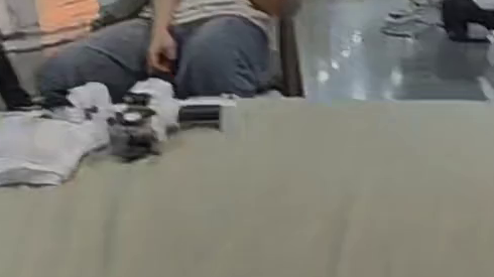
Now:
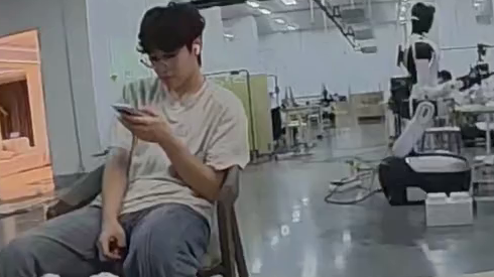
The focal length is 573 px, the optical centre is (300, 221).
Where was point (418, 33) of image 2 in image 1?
out of view
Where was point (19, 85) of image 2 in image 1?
out of view
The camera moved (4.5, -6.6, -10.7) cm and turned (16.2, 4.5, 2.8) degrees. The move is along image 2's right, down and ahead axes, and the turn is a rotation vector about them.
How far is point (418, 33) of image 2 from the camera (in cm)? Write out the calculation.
In image 1: out of view, so can't triangulate
Depth ≈ 426.9 cm
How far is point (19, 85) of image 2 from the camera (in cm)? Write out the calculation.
In image 1: out of view, so can't triangulate
Depth ≈ 734.2 cm
